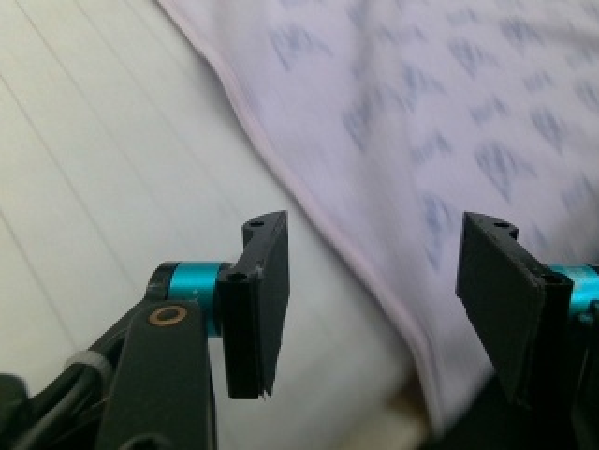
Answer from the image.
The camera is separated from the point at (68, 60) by 17 centimeters.
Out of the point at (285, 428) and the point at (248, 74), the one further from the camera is the point at (248, 74).
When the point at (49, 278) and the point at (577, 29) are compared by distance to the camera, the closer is the point at (49, 278).
